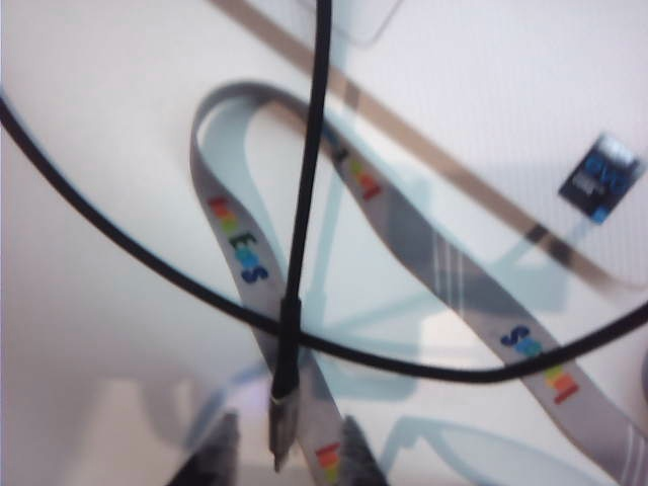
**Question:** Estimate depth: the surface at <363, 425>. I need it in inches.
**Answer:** Roughly 5.4 inches

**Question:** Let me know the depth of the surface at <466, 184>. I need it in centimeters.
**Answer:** Roughly 12.3 centimeters

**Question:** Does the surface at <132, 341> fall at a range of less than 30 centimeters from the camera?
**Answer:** Yep

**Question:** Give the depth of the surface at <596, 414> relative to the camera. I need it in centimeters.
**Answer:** Roughly 13.3 centimeters

